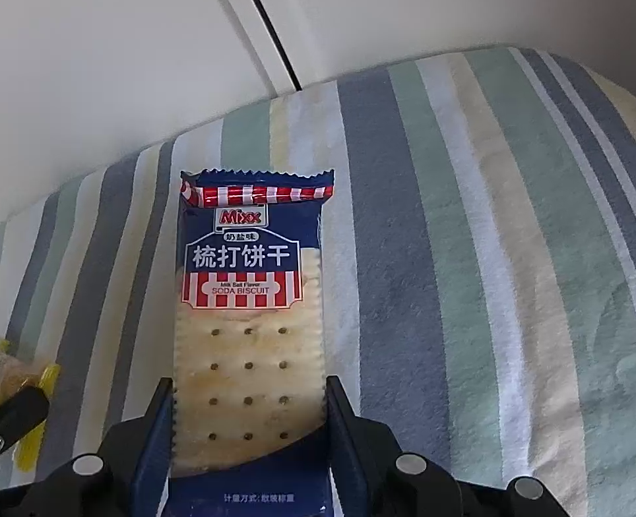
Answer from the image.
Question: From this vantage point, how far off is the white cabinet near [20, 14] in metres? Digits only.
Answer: 0.15

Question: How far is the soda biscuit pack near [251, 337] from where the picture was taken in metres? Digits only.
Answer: 0.11

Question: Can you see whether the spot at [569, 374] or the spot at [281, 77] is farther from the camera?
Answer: spot at [281, 77]

